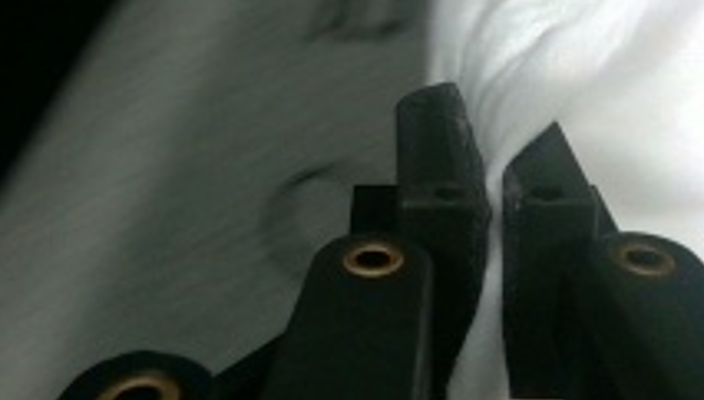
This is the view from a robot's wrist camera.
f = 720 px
Prompt: I'd like to know the distance between point x=371, y=94 and point x=219, y=11. Measure in millimeters. Reply in plain English.
Response: Straight-line distance, point x=371, y=94 to point x=219, y=11: 255 millimeters.

Prompt: So how far away from us is point x=104, y=299 in this picture (millimeters)? Reply in plain English.
Response: The depth at point x=104, y=299 is 856 millimeters.

Prompt: Along the viewing direction, how far away is point x=57, y=246 (millimeters)? Reply in plain English.
Response: The depth of point x=57, y=246 is 889 millimeters.

Prompt: Range to point x=547, y=302 (millimeters)? Reply in plain English.
Response: The z-distance from the camera to point x=547, y=302 is 81 millimeters.

